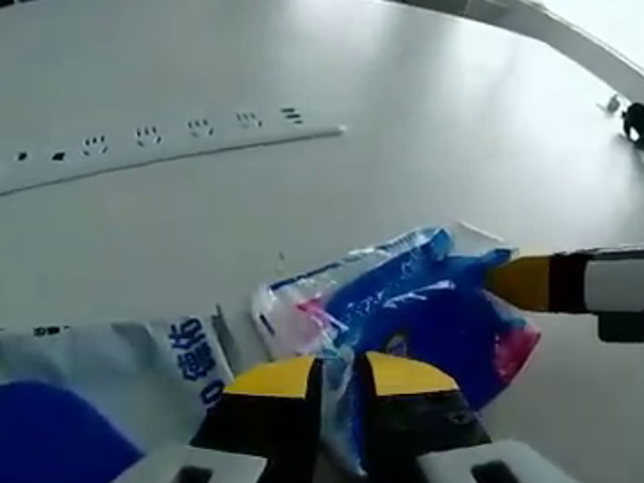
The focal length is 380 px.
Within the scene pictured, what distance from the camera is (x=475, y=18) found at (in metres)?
1.82

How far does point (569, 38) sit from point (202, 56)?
7.411 ft

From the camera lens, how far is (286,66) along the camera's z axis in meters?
0.39

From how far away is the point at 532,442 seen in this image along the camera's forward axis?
16.0 cm

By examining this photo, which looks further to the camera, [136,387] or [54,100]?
[54,100]

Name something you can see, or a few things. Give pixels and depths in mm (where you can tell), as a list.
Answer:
- long white power strip (159, 143): 254 mm
- blue circle (16, 446)
- white table (436, 98): 429 mm

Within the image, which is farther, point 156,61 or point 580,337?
point 156,61

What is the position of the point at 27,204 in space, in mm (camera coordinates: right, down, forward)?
(-189, -18, 187)

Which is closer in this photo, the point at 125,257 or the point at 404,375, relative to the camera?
the point at 404,375

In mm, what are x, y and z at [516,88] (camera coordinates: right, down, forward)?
(354, -269, 578)

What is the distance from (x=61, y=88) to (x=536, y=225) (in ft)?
1.51

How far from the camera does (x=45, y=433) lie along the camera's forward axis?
0.10 meters

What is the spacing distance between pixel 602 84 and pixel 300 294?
5.102ft

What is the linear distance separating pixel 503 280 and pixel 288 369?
4.60 inches

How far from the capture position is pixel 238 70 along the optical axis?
0.36 m

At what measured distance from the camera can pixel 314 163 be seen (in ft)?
0.92

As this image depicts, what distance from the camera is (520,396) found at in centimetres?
18.0

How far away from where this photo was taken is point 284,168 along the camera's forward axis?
0.27 meters
